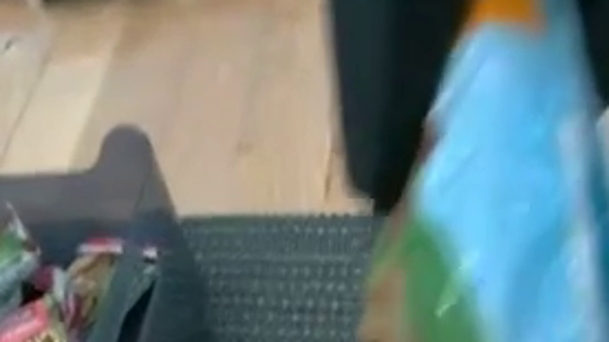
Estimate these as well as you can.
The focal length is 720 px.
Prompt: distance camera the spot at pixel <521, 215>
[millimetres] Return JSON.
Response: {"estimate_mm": 80}

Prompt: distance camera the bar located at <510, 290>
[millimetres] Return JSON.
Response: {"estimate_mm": 76}

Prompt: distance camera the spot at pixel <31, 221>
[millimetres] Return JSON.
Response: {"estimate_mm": 304}

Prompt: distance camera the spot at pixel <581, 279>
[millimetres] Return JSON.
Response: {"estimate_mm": 75}

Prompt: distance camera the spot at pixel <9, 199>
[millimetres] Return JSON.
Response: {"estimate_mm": 300}

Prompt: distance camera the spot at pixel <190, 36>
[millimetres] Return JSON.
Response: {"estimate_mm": 425}

